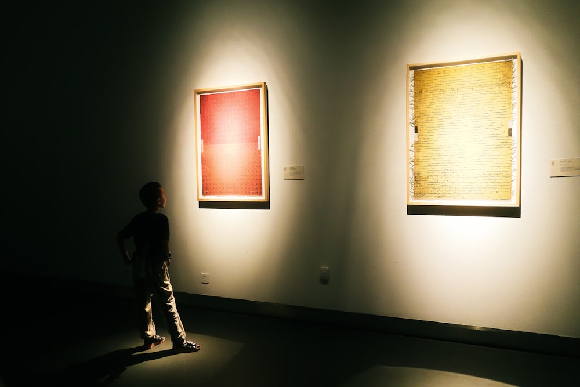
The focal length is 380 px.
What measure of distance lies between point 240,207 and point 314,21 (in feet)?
5.30

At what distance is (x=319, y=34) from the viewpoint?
2941mm

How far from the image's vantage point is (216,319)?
322 cm

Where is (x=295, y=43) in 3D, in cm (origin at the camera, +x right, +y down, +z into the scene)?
(4, -119, 302)

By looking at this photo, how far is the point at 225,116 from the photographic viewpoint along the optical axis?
127 inches

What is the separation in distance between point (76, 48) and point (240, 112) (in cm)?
211

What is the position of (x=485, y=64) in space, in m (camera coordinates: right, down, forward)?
(1.29, -0.85, 2.50)

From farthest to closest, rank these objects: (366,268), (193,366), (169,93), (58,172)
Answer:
(58,172), (169,93), (366,268), (193,366)

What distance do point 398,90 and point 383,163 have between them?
530 mm

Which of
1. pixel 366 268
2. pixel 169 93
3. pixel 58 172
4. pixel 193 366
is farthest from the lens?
pixel 58 172

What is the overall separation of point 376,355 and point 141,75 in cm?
316

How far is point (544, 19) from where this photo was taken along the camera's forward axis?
94.1 inches

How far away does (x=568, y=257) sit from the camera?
7.88 feet

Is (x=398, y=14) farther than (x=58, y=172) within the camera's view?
No

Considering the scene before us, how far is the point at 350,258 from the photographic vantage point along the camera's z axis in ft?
9.61

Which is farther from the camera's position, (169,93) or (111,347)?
(169,93)

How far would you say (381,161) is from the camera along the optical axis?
2.80 meters

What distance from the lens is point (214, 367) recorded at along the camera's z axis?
2377mm

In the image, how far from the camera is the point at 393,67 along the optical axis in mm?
2742

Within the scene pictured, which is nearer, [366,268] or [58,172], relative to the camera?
[366,268]

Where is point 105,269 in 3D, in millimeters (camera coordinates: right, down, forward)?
(-1925, 792, 3945)

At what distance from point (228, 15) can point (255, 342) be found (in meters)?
2.66

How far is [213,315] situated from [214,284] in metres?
0.27
